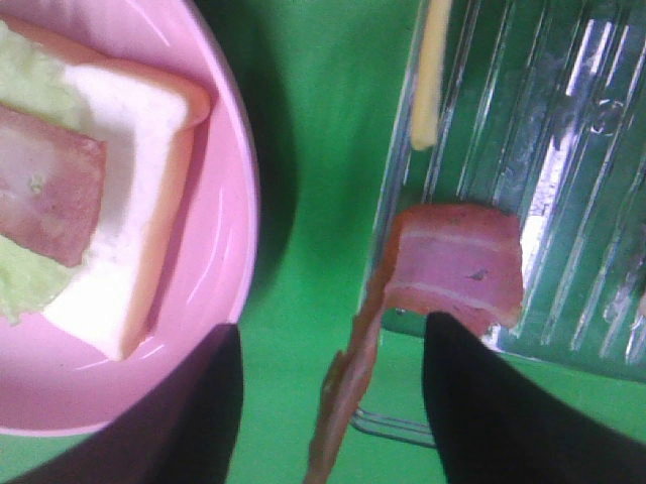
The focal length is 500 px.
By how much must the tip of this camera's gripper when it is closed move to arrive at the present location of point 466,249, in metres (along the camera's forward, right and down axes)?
(0.063, 0.046, -0.030)

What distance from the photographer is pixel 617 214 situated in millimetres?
180

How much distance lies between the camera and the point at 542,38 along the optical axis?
0.165 metres

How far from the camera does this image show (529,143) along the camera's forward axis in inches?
6.93

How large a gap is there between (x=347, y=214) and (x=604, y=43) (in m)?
0.101

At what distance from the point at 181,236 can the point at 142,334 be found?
0.044 m

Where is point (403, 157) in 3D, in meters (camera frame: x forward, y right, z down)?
(0.182, 0.029, -0.024)

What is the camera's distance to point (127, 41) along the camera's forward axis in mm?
171

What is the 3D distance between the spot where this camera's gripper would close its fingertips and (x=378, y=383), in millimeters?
105

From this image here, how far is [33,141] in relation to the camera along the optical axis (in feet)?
0.545

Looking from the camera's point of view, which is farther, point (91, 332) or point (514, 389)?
point (91, 332)

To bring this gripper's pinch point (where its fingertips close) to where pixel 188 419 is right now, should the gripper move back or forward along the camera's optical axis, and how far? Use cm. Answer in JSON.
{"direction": "back", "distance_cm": 3.7}

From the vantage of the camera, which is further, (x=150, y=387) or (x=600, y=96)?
(x=150, y=387)

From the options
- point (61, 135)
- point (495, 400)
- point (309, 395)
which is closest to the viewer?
point (495, 400)

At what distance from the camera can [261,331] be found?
214mm

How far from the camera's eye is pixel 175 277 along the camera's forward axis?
20.1 cm

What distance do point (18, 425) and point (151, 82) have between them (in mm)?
151

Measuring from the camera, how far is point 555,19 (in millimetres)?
162

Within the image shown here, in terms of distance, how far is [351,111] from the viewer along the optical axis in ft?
0.588

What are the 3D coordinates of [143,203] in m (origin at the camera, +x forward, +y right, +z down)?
(0.175, -0.062, -0.007)

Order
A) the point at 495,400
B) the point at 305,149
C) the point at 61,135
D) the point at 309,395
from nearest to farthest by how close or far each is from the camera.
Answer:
the point at 495,400, the point at 61,135, the point at 305,149, the point at 309,395

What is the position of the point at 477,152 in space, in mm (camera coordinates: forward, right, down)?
(179, 55, -25)

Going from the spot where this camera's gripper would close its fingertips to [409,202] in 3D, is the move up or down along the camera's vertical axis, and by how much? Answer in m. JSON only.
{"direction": "up", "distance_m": 0.047}

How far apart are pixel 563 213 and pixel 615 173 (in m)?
0.021

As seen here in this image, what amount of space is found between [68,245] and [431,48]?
0.133m

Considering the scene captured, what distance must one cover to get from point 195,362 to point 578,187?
0.478 feet
